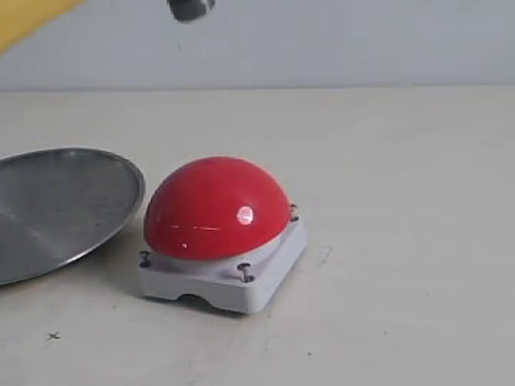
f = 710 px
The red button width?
88 mm
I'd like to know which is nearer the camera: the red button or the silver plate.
the red button
